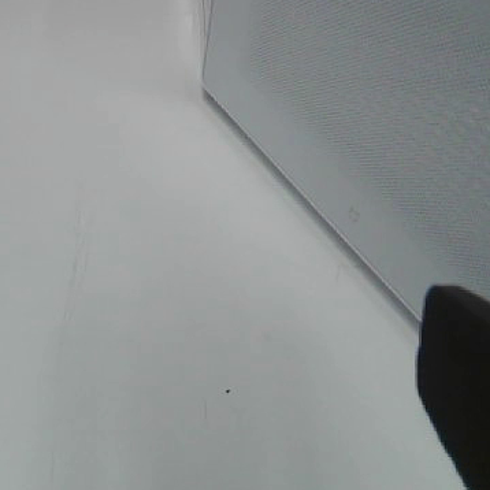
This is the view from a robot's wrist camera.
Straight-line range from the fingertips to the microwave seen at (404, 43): 27 centimeters.
